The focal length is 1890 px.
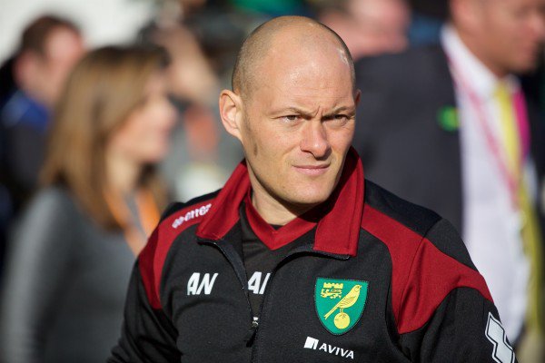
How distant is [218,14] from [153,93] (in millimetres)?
5367

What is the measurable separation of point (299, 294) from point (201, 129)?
797cm

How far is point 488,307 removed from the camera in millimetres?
4859

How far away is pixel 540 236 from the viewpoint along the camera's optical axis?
9.88 meters

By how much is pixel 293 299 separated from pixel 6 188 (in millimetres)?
8034

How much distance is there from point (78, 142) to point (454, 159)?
185 centimetres

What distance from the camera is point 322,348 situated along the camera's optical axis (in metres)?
4.95

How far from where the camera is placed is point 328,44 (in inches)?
199

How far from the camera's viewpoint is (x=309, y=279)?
16.8 feet

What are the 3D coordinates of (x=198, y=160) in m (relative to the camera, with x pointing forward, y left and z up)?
(12.80, 0.50, 0.14)

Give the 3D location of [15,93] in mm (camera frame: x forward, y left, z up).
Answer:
(14211, 1929, 666)

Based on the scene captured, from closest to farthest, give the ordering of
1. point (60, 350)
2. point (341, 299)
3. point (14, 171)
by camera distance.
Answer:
1. point (341, 299)
2. point (60, 350)
3. point (14, 171)

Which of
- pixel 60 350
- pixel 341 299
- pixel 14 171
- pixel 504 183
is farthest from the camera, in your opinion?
pixel 14 171

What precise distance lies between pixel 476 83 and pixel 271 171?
4.85 metres

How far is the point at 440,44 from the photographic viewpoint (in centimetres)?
998

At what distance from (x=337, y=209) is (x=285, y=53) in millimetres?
486

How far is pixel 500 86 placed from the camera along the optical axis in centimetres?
1015

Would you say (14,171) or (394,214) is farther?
(14,171)

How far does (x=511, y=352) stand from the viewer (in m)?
4.94

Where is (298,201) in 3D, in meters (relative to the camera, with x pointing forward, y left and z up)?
(5.13, -0.07, -0.05)

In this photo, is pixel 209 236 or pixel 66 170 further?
pixel 66 170

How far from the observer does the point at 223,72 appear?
13.7 metres
